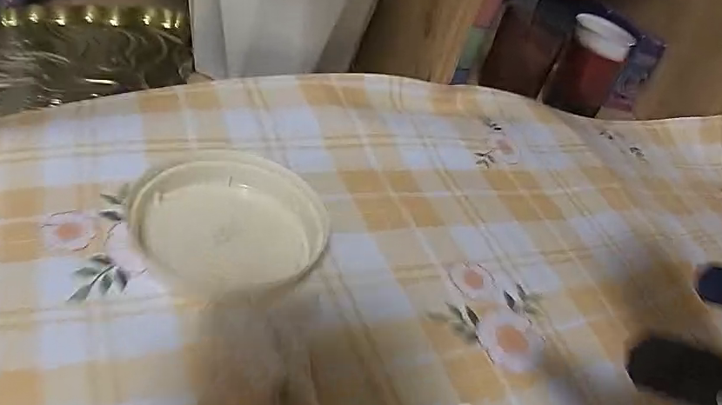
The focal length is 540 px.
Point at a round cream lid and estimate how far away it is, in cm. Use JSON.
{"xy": [224, 224], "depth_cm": 25.0}
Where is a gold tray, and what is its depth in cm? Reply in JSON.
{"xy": [45, 56], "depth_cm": 38.1}
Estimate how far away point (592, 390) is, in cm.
22.9
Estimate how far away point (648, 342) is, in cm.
13.9
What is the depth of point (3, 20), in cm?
40.9
